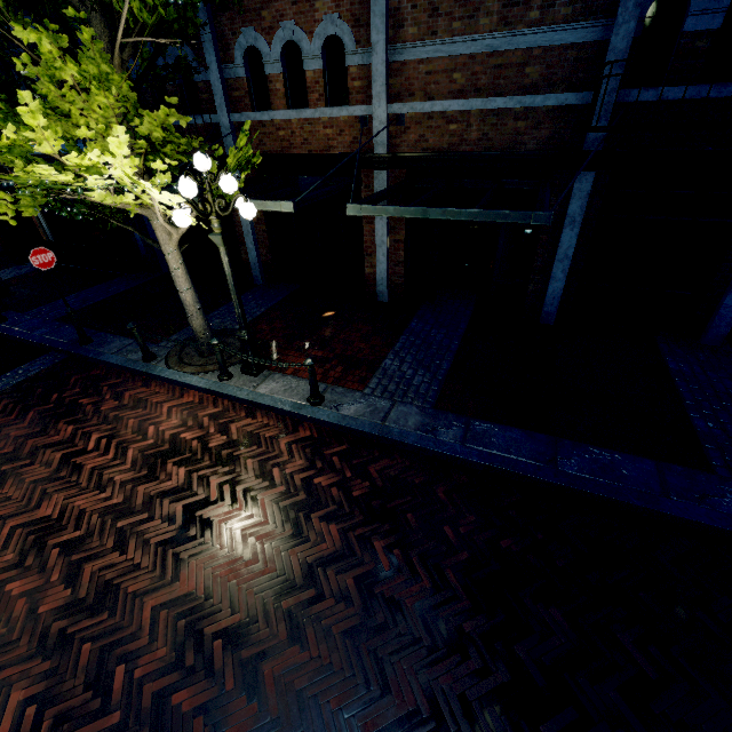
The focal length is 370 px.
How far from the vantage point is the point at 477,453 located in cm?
519

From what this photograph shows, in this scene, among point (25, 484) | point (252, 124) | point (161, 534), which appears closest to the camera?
point (161, 534)

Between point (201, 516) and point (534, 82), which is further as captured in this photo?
point (534, 82)

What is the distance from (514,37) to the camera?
20.3 feet

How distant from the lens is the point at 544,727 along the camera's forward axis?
296 centimetres

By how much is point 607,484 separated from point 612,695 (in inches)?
89.1

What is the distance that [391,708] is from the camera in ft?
10.2

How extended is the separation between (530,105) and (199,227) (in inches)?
365

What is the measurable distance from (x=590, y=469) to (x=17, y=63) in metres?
8.52

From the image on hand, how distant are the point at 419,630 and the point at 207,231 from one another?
37.9 feet

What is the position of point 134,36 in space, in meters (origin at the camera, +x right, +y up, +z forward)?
(-3.03, 4.31, 4.78)

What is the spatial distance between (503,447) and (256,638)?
12.5 feet

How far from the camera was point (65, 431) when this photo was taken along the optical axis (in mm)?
6125

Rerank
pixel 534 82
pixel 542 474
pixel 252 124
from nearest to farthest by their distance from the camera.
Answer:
1. pixel 542 474
2. pixel 534 82
3. pixel 252 124

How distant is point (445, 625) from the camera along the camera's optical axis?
3592mm

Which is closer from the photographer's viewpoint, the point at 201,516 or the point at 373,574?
the point at 373,574

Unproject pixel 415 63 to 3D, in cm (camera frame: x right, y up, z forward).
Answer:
(94, 570, 690)

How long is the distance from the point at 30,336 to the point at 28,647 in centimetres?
777

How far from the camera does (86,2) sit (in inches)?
189

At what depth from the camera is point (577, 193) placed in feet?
22.5

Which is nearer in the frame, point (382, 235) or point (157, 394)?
point (157, 394)

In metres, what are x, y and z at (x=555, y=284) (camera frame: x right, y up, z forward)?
(4.05, 1.75, 7.84)

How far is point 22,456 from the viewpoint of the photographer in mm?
5688
